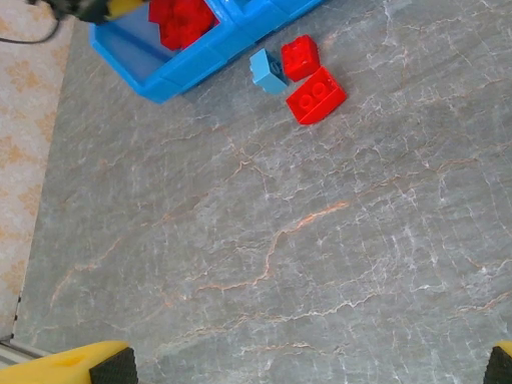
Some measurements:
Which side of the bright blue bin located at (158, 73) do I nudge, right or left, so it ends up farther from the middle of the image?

right

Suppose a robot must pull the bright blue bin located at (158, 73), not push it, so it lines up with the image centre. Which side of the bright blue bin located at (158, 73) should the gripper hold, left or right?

right

